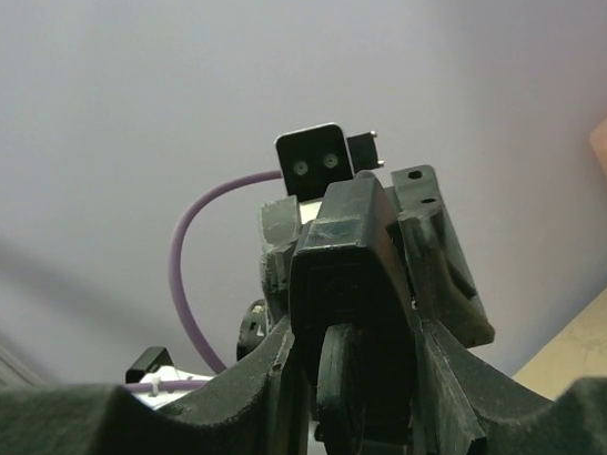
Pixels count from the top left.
**Question:** depth from camera for the surface at <263, 363>
(in mm) No need to be exact.
**Answer:** 97 mm.

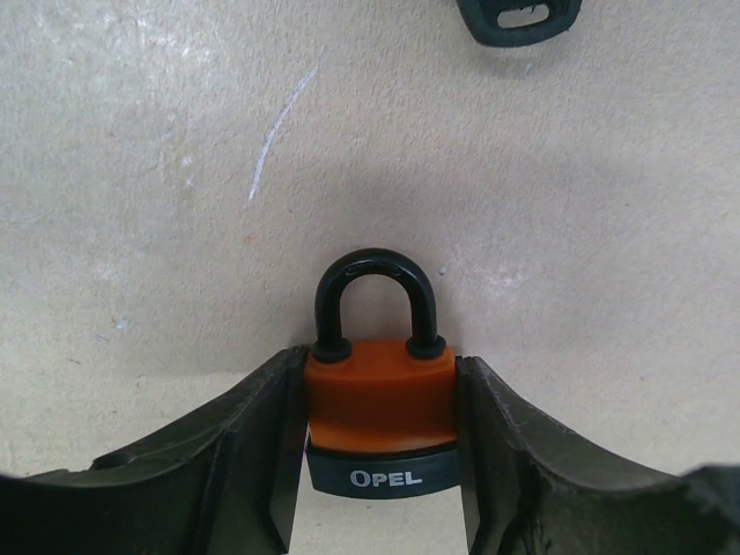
**Question:** depth from camera for the surface at <324, 259>
(in mm) No need to be exact.
**Answer:** 140 mm.

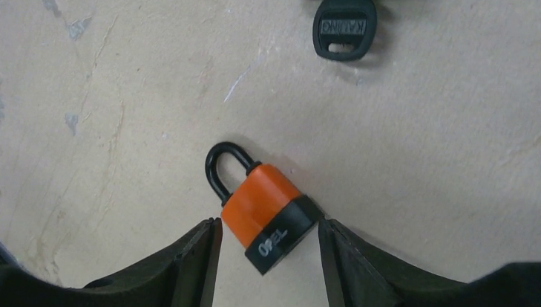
**Question:** depth from camera for the surface at <169, 198>
(in mm) No need to be exact.
**Answer:** 220 mm.

